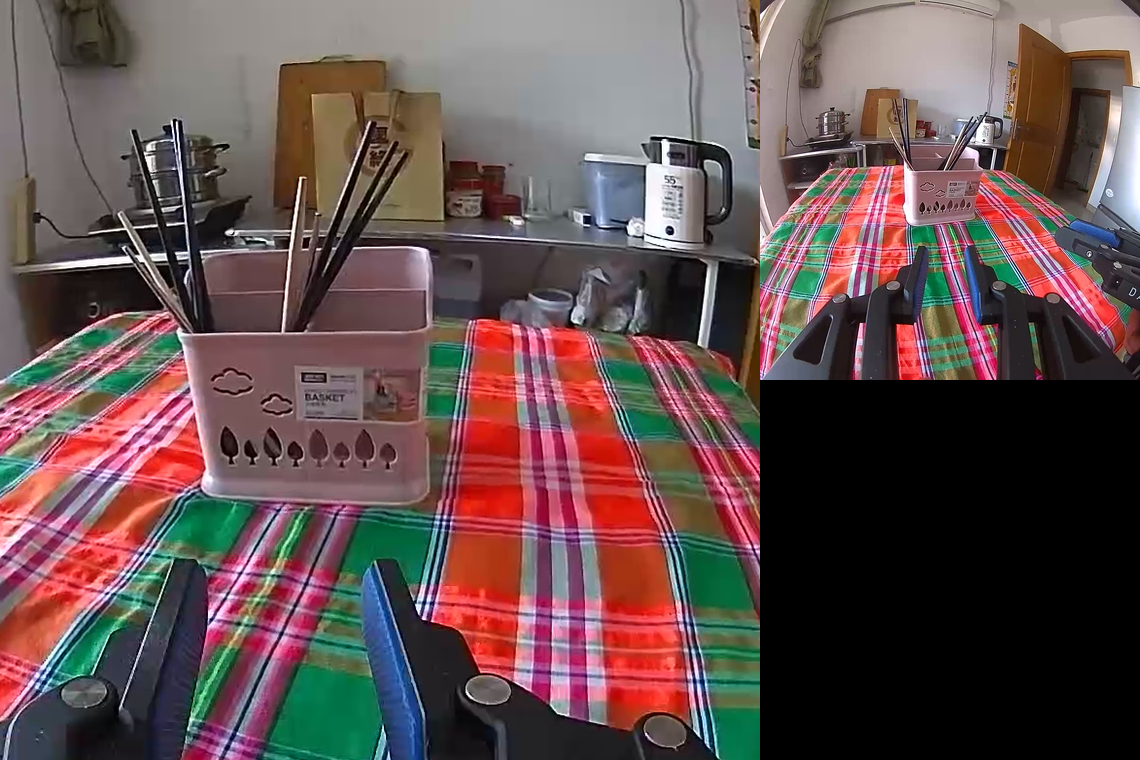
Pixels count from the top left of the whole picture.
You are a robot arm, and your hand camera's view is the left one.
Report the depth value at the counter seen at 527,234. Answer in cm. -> 128.7
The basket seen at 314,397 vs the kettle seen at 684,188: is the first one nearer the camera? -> yes
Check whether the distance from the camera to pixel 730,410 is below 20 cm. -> no
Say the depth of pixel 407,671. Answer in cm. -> 8.3
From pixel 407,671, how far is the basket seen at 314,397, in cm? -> 26.5
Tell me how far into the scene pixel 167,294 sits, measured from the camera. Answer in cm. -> 33.8
